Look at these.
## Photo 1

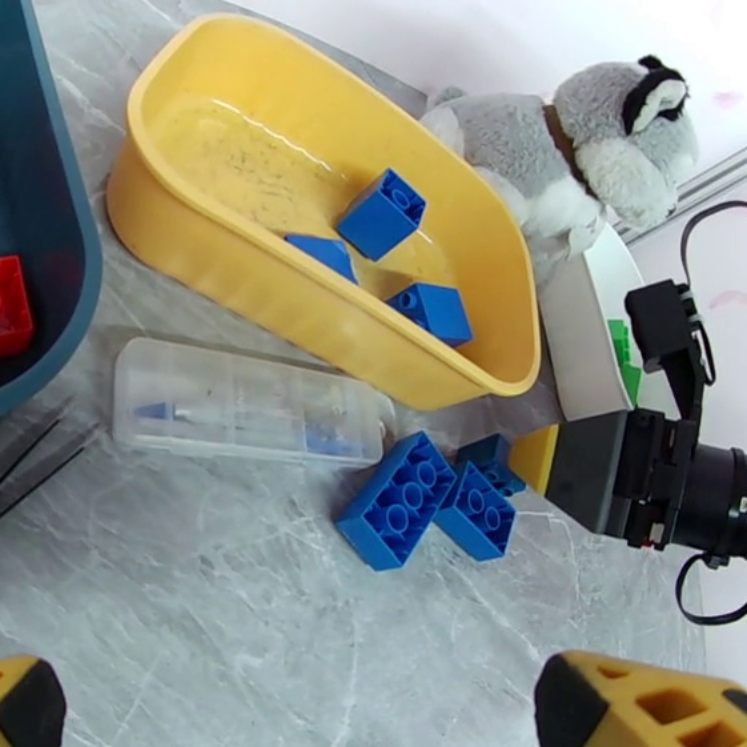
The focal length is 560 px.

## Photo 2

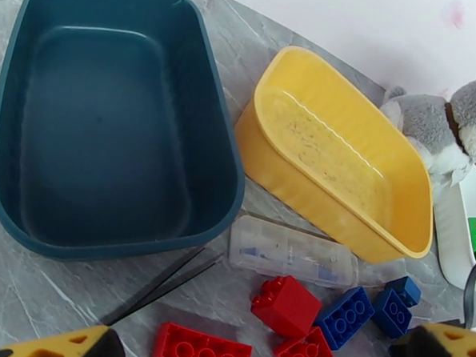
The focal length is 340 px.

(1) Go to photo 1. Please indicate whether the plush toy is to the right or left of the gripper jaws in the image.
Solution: right
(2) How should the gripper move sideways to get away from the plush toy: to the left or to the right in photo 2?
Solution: left
